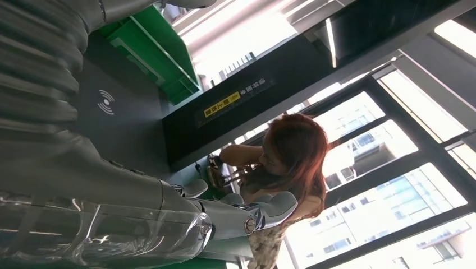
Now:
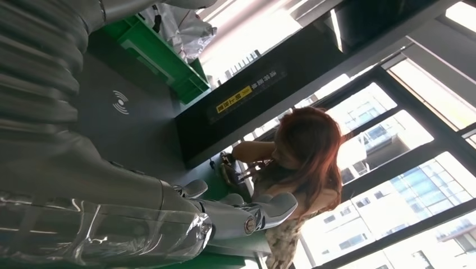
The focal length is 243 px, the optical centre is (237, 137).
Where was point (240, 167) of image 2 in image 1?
[227, 170]
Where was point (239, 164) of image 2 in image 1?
[226, 167]
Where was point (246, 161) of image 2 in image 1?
[233, 165]
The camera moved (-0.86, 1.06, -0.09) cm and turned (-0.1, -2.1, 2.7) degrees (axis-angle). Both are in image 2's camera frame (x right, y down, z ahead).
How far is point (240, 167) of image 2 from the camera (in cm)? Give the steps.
Same point in image 1: (227, 170)
Lens distortion: small
With the camera's turn undone = (227, 170) rotated by (0.1, 2.1, -2.7) degrees = (237, 170)
Disparity in x = 237 − 240 = -3 px, too small to triangulate
Depth ≈ 84.6 cm
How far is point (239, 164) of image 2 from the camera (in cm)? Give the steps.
Same point in image 1: (226, 167)
Lens distortion: small
With the camera's turn undone = (226, 167) rotated by (0.1, 2.1, -2.7) degrees = (236, 167)
Disparity in x = 236 − 239 = -3 px, too small to triangulate
Depth ≈ 85.5 cm
